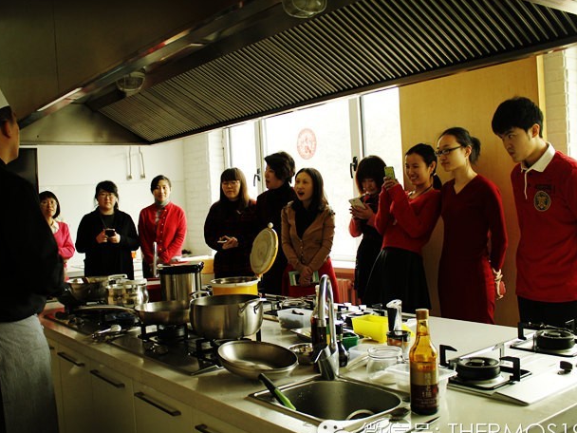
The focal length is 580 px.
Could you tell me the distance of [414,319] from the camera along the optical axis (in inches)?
89.9

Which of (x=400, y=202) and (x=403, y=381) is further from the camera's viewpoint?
(x=400, y=202)

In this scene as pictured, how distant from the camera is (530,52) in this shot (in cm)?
178

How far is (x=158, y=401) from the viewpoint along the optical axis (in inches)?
70.9

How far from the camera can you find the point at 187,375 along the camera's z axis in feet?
5.74

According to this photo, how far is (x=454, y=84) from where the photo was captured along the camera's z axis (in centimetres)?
363

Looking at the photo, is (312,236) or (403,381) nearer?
(403,381)

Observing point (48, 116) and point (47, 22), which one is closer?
point (47, 22)

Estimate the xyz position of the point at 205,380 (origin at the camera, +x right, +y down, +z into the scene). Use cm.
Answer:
(-25, 48, 169)

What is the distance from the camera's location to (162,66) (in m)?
2.49

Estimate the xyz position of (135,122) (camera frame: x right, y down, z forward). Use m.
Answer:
(-0.85, -0.52, 3.16)

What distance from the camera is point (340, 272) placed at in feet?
16.0

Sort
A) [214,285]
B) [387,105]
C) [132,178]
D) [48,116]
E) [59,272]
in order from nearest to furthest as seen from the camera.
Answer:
[59,272] → [214,285] → [48,116] → [387,105] → [132,178]

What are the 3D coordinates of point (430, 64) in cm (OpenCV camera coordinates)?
(48, -52, 199)

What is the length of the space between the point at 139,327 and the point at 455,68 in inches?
64.6

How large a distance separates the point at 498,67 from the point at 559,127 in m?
0.48

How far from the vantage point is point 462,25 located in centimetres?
175

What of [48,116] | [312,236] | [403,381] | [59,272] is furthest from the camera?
[312,236]

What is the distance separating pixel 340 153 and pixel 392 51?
11.4ft

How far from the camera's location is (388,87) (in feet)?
7.04

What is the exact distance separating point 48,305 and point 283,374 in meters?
2.18

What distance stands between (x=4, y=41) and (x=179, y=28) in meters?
1.92

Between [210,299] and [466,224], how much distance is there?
1.61 meters
